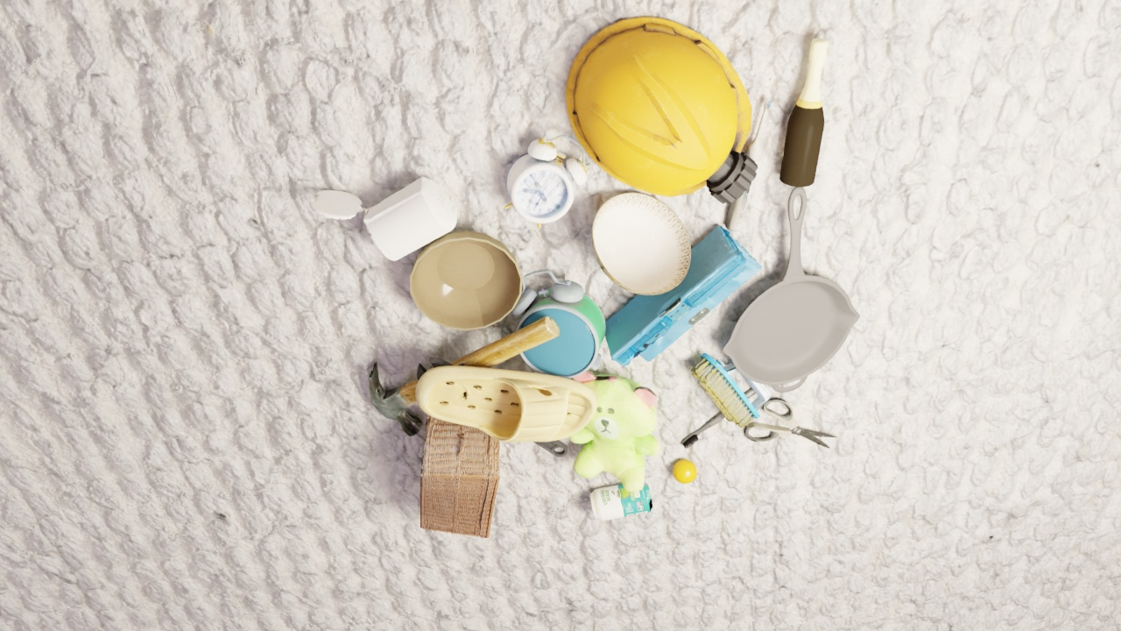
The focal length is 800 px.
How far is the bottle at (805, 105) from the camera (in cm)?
102.5
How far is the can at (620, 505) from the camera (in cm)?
136.6
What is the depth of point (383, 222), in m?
0.991
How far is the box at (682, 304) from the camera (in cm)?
114.9
